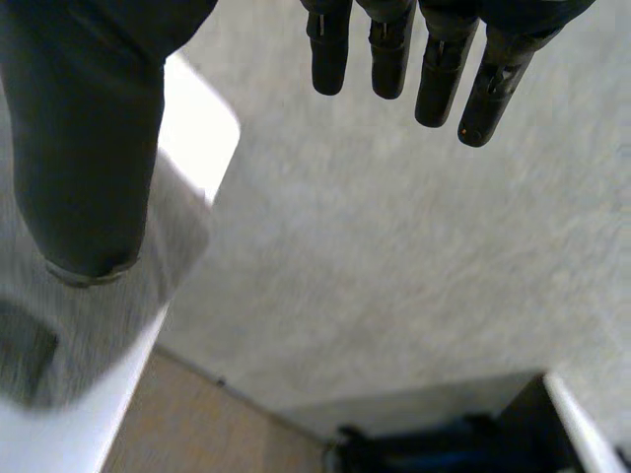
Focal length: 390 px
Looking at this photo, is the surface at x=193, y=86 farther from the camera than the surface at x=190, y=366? No.
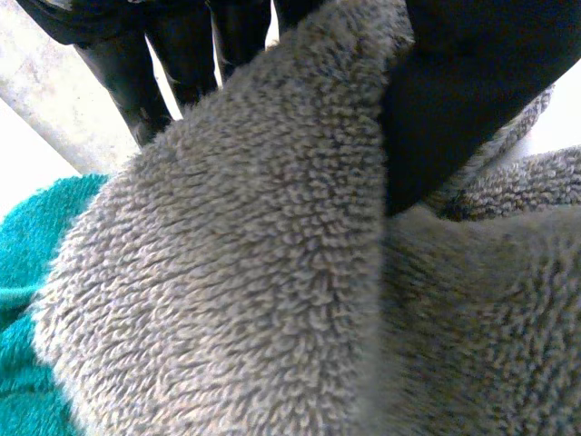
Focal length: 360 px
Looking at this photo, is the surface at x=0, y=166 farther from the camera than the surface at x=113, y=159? No.
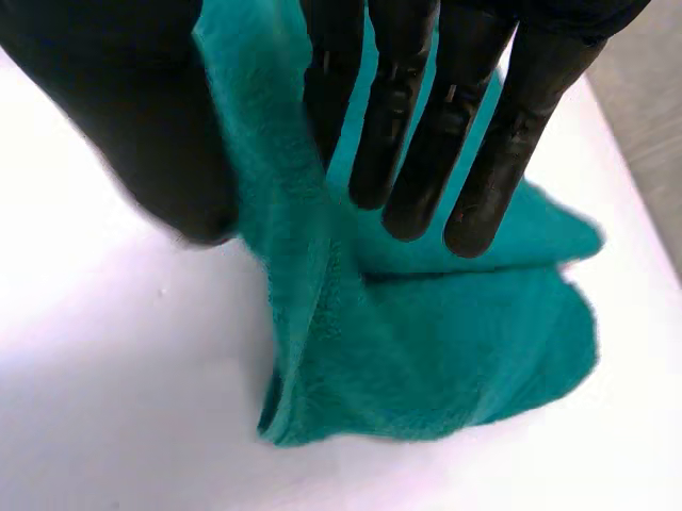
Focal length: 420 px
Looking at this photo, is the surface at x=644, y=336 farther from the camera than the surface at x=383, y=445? Yes.
